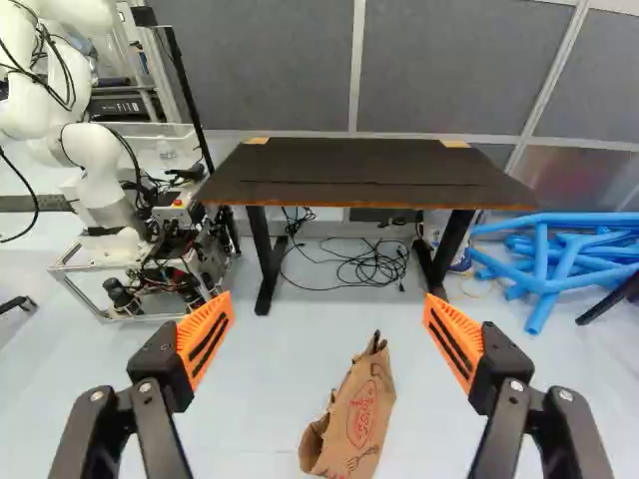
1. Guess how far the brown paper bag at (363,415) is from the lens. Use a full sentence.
The distance from the camera to the brown paper bag at (363,415) is 70.3 cm.
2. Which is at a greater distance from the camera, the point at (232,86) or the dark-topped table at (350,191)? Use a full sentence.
Depth comparison of the point at (232,86) and the dark-topped table at (350,191): the farther is the point at (232,86).
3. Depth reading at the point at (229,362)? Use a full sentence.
In this image, the depth of the point at (229,362) is roughly 99.2 cm.
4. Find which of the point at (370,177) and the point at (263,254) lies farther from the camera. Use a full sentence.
Given the point at (370,177) and the point at (263,254), the farther one from the lens is the point at (263,254).
